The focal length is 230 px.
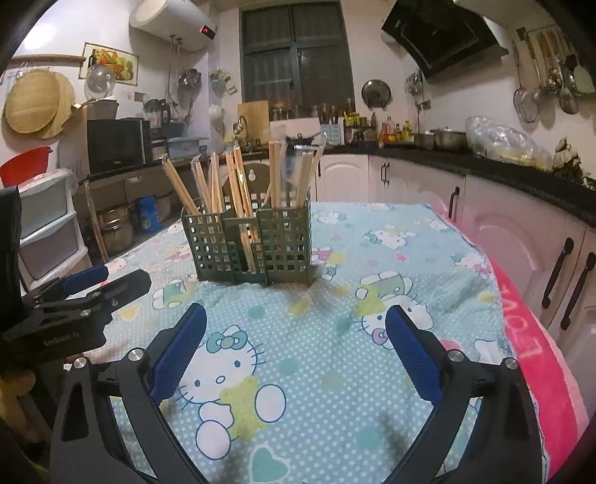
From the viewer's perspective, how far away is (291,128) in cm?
204.0

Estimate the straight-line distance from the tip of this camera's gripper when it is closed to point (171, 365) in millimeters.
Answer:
78

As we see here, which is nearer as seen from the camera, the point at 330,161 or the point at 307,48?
the point at 330,161

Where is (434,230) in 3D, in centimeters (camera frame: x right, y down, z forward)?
(31.4, -3.3, 45.0)

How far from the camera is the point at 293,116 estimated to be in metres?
2.043

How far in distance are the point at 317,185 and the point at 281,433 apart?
1695 millimetres

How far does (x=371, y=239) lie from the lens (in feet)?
1.394

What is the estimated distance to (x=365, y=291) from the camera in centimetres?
27.5

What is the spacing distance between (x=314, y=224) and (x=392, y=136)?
5.229ft

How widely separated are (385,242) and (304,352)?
284mm

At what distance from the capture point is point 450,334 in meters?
0.186

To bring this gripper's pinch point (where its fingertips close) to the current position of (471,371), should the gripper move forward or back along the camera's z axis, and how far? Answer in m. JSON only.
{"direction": "back", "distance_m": 0.076}

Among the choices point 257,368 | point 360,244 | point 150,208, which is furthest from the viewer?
point 150,208

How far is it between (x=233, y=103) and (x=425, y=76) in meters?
1.810

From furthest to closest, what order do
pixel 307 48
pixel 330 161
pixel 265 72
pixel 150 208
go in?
pixel 265 72, pixel 307 48, pixel 330 161, pixel 150 208

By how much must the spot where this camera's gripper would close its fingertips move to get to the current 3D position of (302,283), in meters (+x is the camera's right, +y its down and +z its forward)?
(0.007, 0.015, 0.180)

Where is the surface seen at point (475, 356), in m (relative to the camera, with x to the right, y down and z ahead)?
(0.174, 0.108, 0.151)

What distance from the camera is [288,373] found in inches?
7.02

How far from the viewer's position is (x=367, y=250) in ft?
1.252

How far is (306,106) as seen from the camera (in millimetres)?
2025

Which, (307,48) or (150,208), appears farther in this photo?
(307,48)

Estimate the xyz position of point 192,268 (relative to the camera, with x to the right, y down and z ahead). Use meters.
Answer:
(-0.179, 0.042, 0.367)

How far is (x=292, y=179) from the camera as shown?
248 mm

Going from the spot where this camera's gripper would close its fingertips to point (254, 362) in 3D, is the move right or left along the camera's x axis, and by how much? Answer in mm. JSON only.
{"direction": "left", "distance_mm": 39}

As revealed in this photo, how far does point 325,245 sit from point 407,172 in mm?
724

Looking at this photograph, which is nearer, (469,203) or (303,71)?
(469,203)

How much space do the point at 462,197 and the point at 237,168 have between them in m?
0.562
